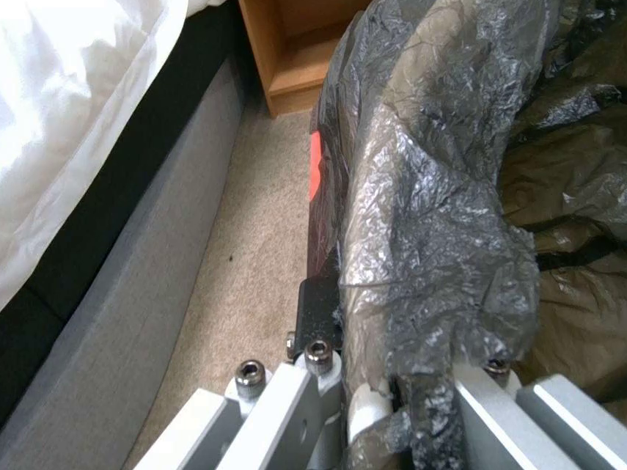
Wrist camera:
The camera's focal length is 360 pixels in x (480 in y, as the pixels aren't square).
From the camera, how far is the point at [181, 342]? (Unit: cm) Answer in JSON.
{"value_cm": 64.7}
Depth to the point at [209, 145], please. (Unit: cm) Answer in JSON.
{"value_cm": 75.0}
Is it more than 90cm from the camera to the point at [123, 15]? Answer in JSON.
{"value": false}
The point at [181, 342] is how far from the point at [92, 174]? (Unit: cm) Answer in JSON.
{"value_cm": 26.9}
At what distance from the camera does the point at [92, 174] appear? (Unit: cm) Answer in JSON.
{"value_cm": 48.7}
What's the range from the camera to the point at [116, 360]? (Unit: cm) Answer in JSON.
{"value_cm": 52.2}
